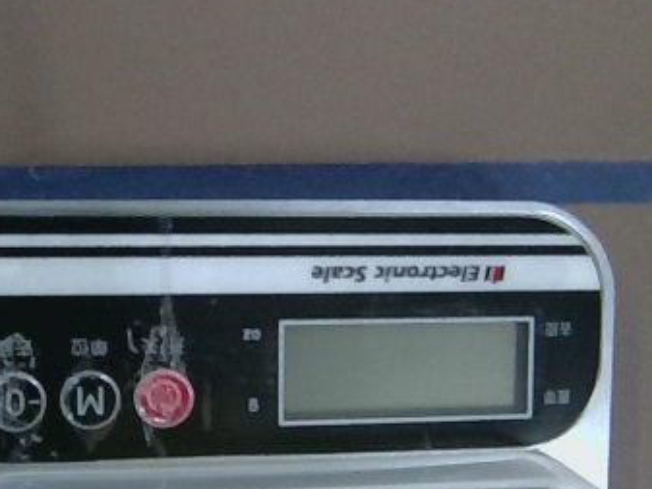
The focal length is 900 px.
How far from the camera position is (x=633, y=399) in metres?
0.23

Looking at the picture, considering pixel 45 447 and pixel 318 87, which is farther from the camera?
pixel 318 87

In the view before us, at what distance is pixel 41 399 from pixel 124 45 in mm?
79

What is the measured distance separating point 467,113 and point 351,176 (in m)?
0.03

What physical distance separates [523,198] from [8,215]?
0.12 m

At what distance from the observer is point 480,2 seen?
21.7 centimetres

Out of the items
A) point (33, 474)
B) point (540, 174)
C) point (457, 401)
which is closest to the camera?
point (33, 474)

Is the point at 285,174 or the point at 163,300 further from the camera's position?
the point at 285,174

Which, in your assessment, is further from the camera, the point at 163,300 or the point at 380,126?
the point at 380,126

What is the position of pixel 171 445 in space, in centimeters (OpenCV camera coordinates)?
(-3.2, 4.2, 18.2)

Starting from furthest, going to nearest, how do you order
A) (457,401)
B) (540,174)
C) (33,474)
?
(540,174)
(457,401)
(33,474)

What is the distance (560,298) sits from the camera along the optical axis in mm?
204

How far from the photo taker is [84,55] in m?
0.19

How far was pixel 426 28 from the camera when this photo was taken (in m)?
0.21

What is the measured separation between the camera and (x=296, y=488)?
0.590ft

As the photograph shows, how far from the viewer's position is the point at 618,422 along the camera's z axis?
0.23 meters

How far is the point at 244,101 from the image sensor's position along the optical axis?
0.667 ft

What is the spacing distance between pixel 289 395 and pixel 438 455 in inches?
1.40

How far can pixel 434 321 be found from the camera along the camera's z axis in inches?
7.74

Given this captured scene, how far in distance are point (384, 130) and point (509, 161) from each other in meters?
0.03

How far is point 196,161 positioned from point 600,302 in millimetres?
94

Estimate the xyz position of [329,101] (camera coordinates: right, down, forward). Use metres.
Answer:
(0.001, -0.032, 0.208)

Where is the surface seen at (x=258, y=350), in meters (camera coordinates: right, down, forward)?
(-0.014, 0.022, 0.187)
